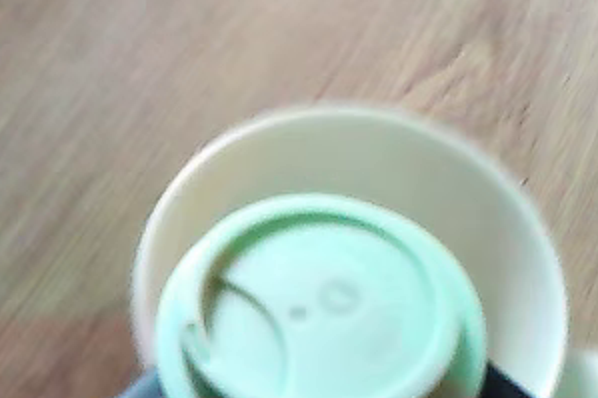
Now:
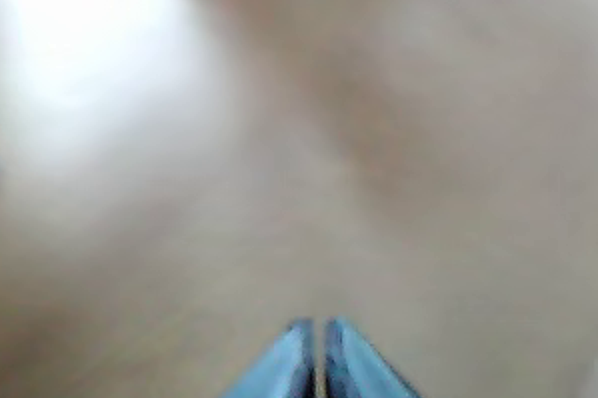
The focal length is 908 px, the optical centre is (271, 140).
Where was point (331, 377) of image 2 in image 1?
on the gripper
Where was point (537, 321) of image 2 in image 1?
[122, 150]
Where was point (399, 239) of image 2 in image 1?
out of view
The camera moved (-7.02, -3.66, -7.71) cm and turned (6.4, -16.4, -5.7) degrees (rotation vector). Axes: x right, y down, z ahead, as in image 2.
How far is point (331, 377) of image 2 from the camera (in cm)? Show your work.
Same point in image 1: it moves with the camera, so can't triangulate
Estimated depth ≈ 11.1 cm
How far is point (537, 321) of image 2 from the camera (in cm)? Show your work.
Same point in image 1: (122, 150)
Lens distortion: small
Corrected for the turn = (122, 150) rotated by (-6.4, 16.4, 5.7) degrees = (378, 250)
Disparity in x = 378 - 537 = -159 px
Pixels from centre = 378 - 271 = 107 px
Depth = (focal length * move right - pixels from centre * move ahead) / disparity = (908 * (-7.02) - 107 * (-7.71)) / (-159) = (-6374.16 - (-824.97)) / (-159) = -5549.19 / (-159) = 34.9 cm
